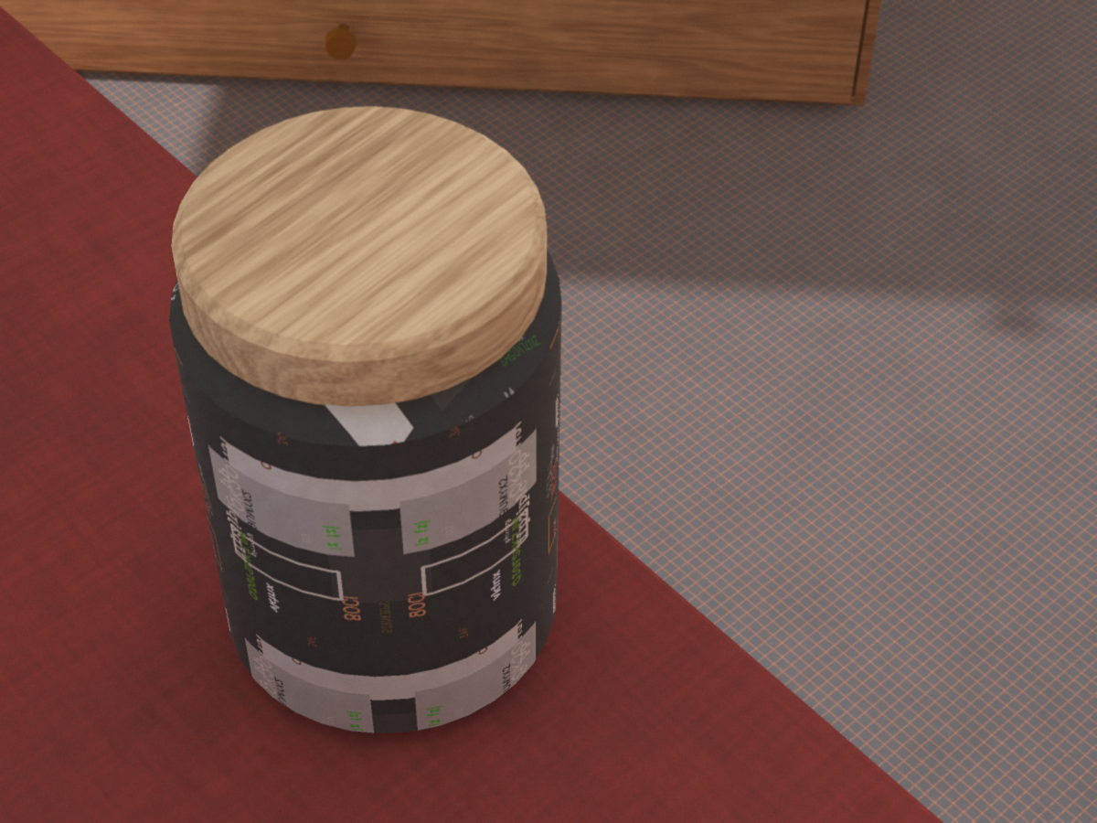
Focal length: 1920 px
- Is the jar located at [374, 411] farther from the camera than the spot at pixel [1080, 408], or is it the other way around?
= spot at pixel [1080, 408]
- Would you say the spot at pixel [1022, 536] or the spot at pixel [398, 624] is farther from the camera?
= spot at pixel [1022, 536]
- The spot at pixel [557, 80] — depth, in m? Leave out the unit.
= 1.67
